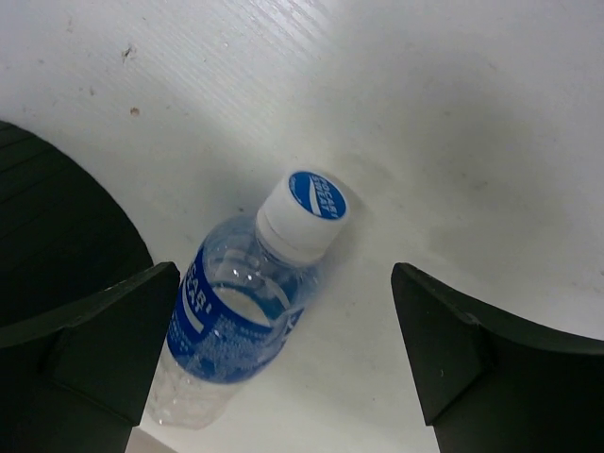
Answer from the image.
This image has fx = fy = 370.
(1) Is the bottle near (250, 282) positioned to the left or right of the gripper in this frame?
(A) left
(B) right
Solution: (A)
